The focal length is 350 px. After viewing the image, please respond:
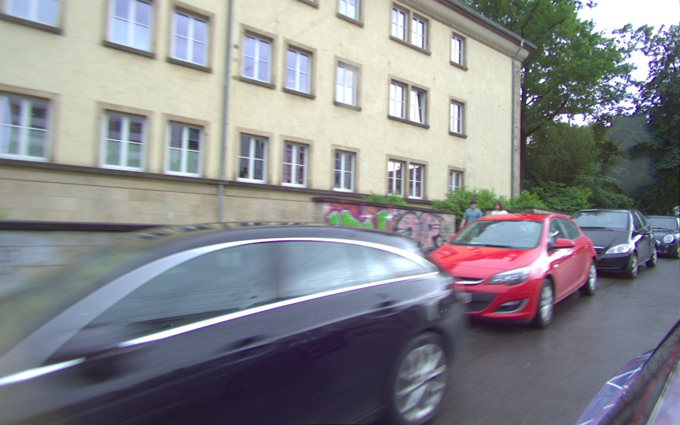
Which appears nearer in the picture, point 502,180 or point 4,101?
point 4,101

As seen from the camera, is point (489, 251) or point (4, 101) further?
point (4, 101)

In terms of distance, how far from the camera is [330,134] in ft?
50.1

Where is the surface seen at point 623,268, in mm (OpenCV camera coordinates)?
(6515, 1309, 7941)

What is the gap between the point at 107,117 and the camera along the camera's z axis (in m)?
11.2

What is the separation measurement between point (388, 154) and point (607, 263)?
408 inches

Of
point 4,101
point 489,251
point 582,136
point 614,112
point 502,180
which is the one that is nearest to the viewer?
point 489,251

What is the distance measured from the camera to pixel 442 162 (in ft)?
62.4

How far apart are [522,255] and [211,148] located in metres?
10.8

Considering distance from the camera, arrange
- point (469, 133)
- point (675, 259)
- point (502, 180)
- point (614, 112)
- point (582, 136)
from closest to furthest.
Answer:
point (675, 259)
point (469, 133)
point (502, 180)
point (614, 112)
point (582, 136)

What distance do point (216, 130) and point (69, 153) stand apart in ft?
14.4

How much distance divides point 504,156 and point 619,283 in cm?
1612

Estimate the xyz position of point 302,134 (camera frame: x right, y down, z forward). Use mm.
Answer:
(-1377, -2955, 14542)

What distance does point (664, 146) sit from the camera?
3064 cm

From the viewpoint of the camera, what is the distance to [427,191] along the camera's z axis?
722 inches

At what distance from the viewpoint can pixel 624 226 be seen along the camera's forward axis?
849 cm

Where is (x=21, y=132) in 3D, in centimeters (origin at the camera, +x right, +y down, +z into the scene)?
(-891, -208, 998)

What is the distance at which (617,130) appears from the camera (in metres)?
31.7

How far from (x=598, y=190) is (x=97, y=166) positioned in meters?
29.6

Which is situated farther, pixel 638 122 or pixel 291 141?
pixel 638 122

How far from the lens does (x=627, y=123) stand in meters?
31.1

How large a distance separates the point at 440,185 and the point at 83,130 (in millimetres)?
15685

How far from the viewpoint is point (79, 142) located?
34.6 feet
